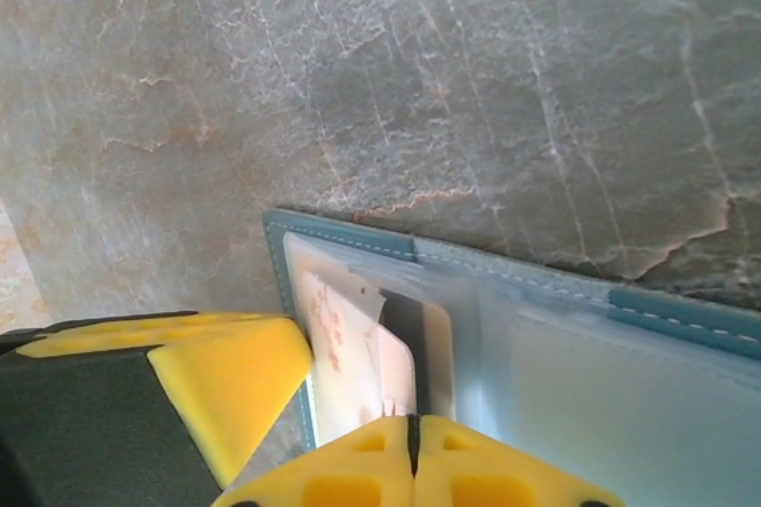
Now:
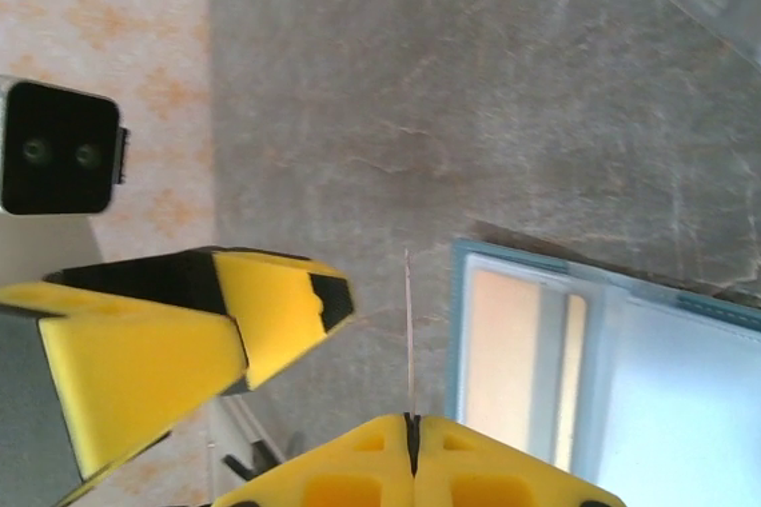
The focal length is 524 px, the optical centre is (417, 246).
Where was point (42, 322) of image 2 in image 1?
moved
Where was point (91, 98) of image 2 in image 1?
moved
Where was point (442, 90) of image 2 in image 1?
[164, 1]
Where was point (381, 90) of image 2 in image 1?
[100, 27]
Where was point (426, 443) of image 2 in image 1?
on the gripper
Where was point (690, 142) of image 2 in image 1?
out of view
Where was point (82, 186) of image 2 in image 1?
moved
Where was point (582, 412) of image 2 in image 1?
hidden
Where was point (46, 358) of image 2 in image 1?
moved
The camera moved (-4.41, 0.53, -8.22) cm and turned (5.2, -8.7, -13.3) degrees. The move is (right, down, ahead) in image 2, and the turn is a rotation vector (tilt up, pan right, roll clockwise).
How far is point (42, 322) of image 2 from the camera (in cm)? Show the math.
Same point in image 1: it moved, so can't triangulate
Depth by eye ~ 10.7 cm
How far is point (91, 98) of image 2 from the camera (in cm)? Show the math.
Same point in image 1: it moved, so can't triangulate
Depth by eye ~ 17.8 cm
